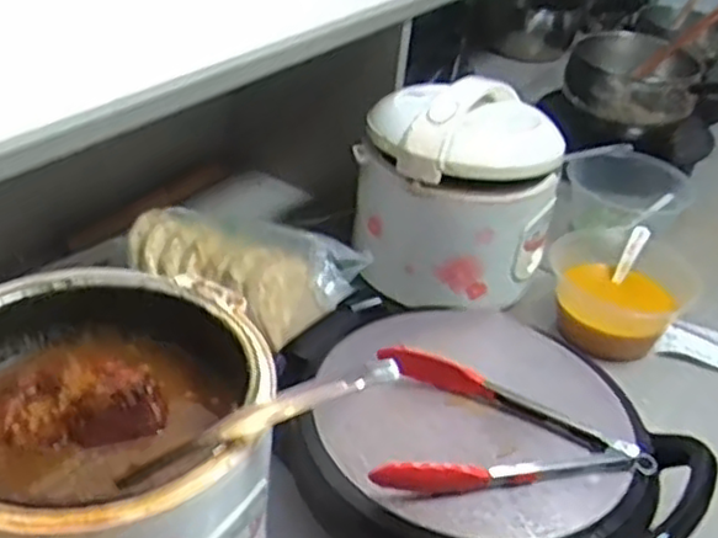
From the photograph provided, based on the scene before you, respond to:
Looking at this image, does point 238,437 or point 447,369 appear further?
point 447,369

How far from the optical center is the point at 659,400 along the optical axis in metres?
1.022

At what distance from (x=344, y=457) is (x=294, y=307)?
0.204 m

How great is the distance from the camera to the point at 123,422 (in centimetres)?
61.1

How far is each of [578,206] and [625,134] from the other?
0.214 metres

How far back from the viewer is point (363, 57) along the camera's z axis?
1045mm

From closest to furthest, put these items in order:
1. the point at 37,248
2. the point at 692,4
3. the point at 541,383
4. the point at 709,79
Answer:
the point at 541,383 < the point at 37,248 < the point at 709,79 < the point at 692,4

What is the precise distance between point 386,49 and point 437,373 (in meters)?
0.443

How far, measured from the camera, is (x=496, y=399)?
73.0cm

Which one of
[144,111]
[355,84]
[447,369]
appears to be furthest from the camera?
[355,84]

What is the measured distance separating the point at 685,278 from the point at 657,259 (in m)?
0.040

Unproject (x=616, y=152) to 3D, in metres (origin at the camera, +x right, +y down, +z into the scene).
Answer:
(0.353, -0.160, 1.162)

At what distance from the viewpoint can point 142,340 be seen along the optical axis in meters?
0.700

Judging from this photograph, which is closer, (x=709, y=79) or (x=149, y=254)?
(x=149, y=254)

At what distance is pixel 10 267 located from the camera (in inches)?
38.37

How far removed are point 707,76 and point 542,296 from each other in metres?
0.500

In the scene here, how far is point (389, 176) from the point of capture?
889 mm

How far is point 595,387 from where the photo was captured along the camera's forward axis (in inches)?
31.98

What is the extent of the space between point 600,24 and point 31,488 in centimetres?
143.8

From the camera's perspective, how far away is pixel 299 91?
1153mm

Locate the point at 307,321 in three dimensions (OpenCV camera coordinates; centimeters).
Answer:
(-5.1, 5.2, 83.1)

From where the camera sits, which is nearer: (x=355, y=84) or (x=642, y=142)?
(x=355, y=84)

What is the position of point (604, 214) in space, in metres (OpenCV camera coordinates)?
(0.327, -0.072, 1.130)
